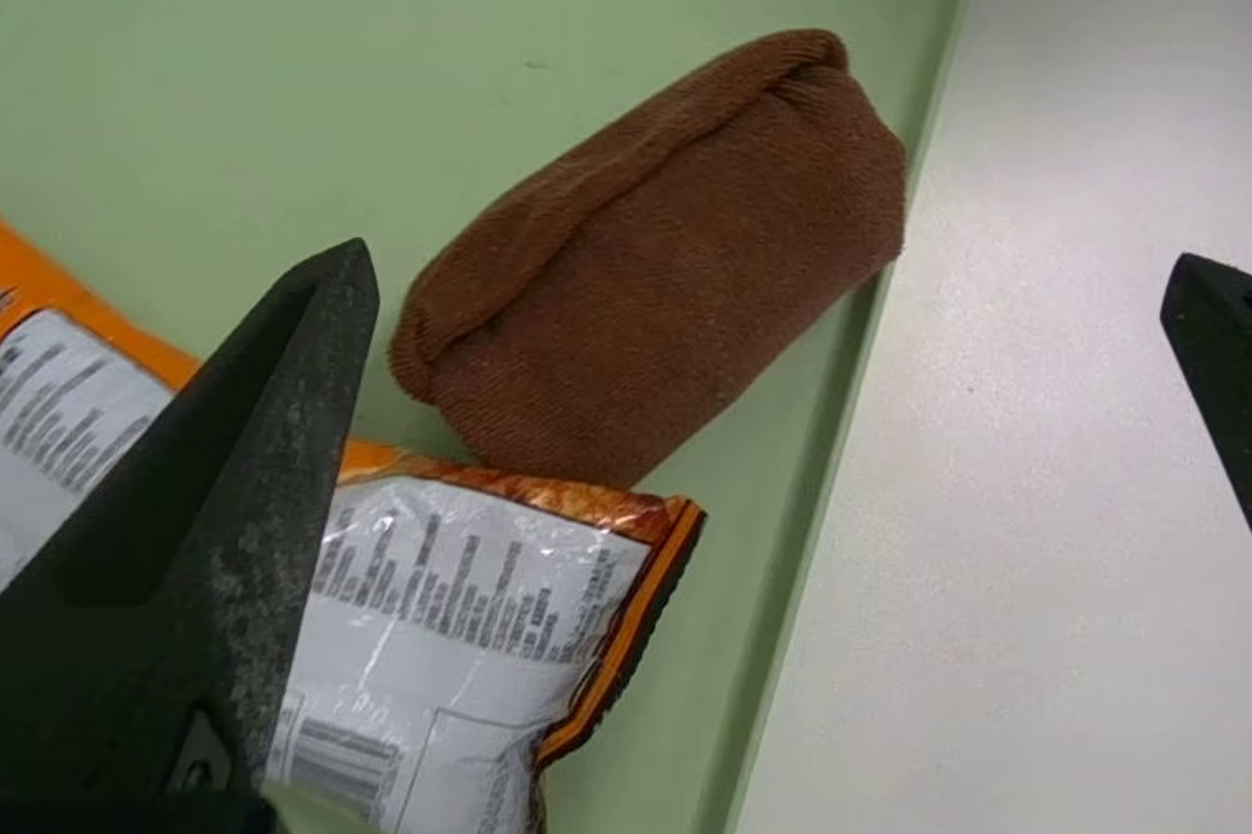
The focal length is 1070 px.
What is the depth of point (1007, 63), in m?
0.326
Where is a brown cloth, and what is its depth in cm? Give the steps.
Position in the image: (626, 287)
Edges: (458, 433), (861, 91)
Size in pixels = √((861 − 458)² + (433 − 91)²) = 529 px
Physical size ≈ 11.8 cm
Distance from the camera = focal length × physical size ÷ size in pixels = 1070 × 11.8 ÷ 529 = 23.9 cm
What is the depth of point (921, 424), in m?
0.296
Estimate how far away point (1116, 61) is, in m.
0.330
